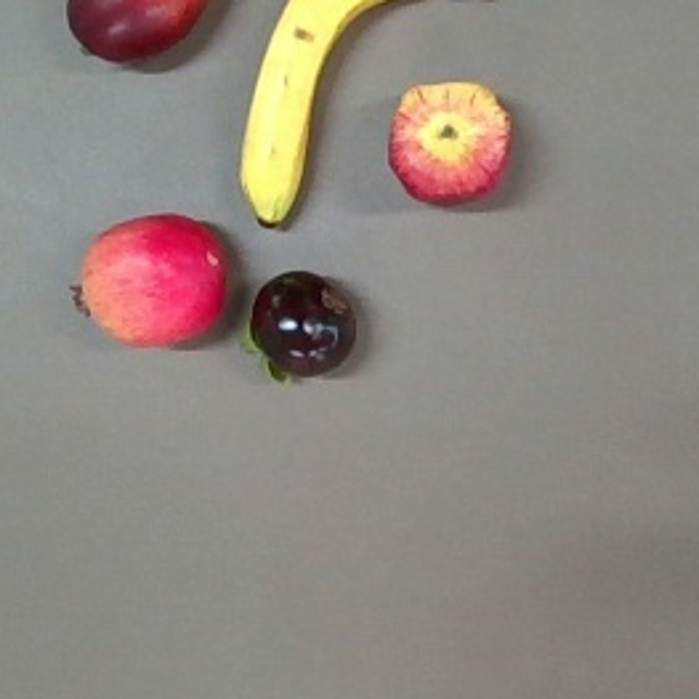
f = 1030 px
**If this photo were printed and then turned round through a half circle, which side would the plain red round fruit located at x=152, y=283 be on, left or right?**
right

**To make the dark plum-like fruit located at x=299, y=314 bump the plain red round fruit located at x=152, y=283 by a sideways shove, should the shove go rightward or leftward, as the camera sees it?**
leftward

